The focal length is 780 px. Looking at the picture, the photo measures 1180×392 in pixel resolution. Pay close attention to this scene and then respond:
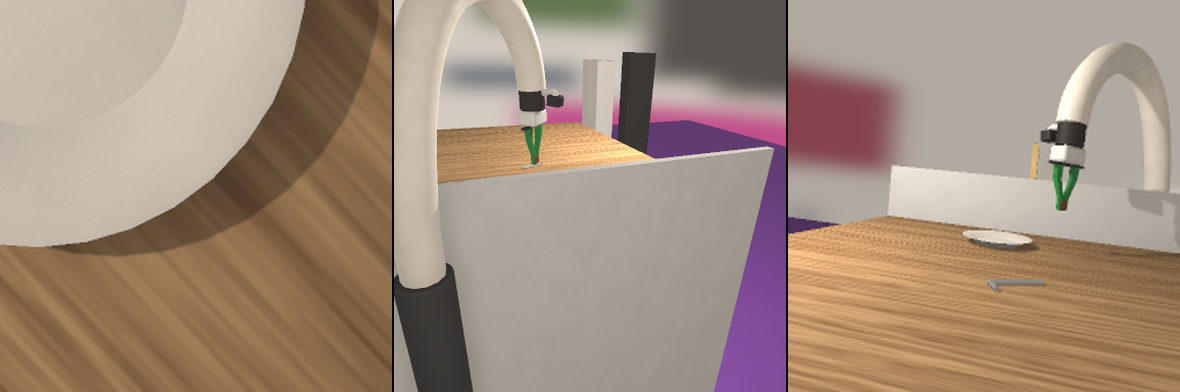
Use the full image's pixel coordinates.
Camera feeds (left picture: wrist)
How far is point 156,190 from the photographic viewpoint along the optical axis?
22.4 centimetres

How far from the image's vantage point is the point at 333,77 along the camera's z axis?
0.757 feet

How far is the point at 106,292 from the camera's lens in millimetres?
244

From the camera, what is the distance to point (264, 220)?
236 mm

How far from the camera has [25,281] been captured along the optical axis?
9.74 inches

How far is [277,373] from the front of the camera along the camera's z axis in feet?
0.780

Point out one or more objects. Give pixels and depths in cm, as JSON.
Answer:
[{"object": "plate", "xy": [27, 35], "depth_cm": 23.9}]
